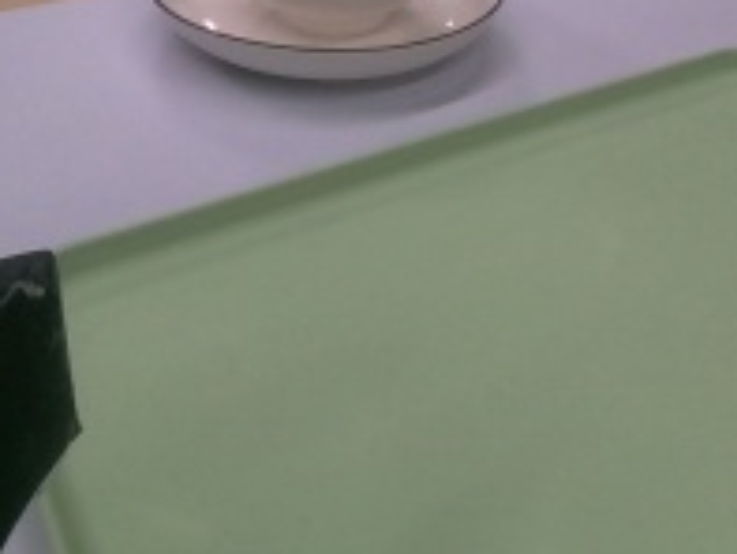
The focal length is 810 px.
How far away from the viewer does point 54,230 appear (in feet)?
0.948

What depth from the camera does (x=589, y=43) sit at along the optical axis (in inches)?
16.63

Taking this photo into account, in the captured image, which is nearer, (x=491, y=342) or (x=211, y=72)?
(x=491, y=342)

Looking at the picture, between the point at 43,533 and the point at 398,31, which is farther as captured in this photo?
the point at 398,31

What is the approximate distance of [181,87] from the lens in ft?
1.206

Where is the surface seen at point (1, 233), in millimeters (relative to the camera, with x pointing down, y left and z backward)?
(-16, 130, -286)

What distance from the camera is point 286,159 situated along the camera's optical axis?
33.0 centimetres

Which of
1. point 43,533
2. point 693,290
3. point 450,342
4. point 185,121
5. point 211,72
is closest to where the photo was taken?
point 43,533

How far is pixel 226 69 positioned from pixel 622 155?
187 millimetres

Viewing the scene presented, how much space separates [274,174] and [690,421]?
0.577ft

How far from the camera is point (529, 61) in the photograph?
1.321ft

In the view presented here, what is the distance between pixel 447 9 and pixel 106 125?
0.188 m

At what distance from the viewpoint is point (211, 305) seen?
0.852 feet

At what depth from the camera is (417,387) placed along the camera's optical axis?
0.240m

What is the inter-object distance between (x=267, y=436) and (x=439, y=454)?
0.047 m

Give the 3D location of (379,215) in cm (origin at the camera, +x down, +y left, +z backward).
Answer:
(-2.3, -0.4, -29.7)

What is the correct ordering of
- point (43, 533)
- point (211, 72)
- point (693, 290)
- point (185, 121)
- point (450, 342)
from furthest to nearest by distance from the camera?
point (211, 72)
point (185, 121)
point (693, 290)
point (450, 342)
point (43, 533)

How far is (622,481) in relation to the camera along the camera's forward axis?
8.72 inches

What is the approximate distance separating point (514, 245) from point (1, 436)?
23.4 cm

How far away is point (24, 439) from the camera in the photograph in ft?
0.255

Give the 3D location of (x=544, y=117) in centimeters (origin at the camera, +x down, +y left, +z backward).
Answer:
(-6.8, -7.5, -34.5)

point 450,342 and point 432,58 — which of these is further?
point 432,58

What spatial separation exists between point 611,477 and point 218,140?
206 mm
